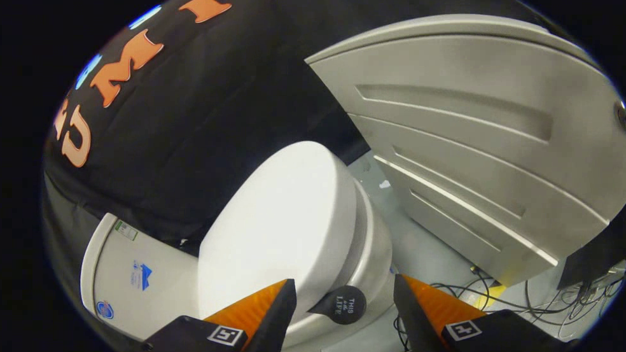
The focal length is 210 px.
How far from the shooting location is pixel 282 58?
0.731 meters

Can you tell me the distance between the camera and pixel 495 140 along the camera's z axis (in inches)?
4.37

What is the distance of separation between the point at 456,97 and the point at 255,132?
0.873 metres

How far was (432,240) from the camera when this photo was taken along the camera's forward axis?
0.448 metres

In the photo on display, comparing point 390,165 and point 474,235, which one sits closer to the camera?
point 474,235

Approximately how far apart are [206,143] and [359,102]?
77.8 centimetres

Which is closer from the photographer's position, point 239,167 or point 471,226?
point 471,226

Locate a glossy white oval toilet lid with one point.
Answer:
(278, 231)

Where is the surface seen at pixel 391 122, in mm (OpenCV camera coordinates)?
(100, -84, 254)

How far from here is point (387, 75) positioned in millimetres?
173

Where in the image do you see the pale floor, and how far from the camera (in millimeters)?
[427, 250], 437 millimeters

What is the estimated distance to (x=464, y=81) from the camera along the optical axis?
10.0cm

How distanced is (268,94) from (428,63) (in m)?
0.806

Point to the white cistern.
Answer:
(134, 275)

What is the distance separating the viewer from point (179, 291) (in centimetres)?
32.3

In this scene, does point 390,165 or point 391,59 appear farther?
point 390,165

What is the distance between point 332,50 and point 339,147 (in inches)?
35.82

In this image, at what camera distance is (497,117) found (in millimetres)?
96

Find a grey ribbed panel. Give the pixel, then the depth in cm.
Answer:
(477, 136), 13.0 cm

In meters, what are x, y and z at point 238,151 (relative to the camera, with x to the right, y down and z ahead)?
(-0.344, -0.134, 0.920)

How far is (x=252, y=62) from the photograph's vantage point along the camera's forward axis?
703 millimetres
